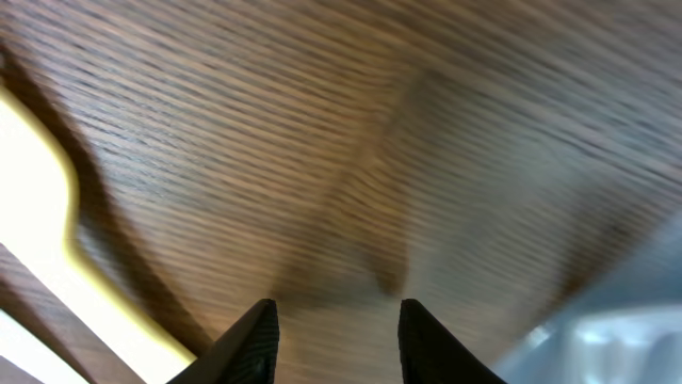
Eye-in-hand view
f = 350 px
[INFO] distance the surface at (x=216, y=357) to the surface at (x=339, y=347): 5.9 centimeters
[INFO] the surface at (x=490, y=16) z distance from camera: 6.3 centimeters
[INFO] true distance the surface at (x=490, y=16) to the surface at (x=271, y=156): 5.1 centimeters
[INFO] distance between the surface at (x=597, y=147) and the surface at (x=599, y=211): 2.0 centimeters
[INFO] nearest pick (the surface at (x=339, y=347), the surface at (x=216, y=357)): the surface at (x=216, y=357)
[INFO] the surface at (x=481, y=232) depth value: 9.0 centimeters
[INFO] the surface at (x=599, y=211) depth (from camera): 8.8 centimeters
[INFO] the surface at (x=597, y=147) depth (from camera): 7.8 centimeters
